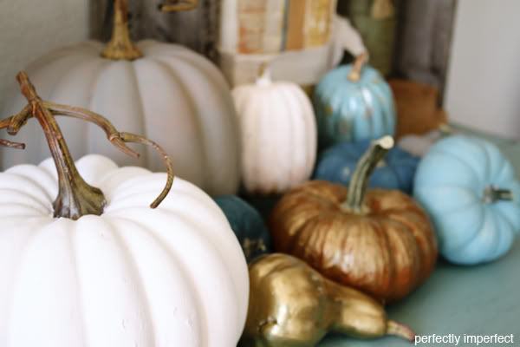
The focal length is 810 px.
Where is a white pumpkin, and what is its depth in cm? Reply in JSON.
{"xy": [275, 134], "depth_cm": 59.7}
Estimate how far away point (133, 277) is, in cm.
37.8
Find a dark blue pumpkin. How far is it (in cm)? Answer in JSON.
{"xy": [380, 176], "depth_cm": 59.7}
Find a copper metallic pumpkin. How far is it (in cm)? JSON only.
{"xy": [358, 232], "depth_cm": 49.9}
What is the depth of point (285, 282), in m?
0.451
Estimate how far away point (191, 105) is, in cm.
50.9
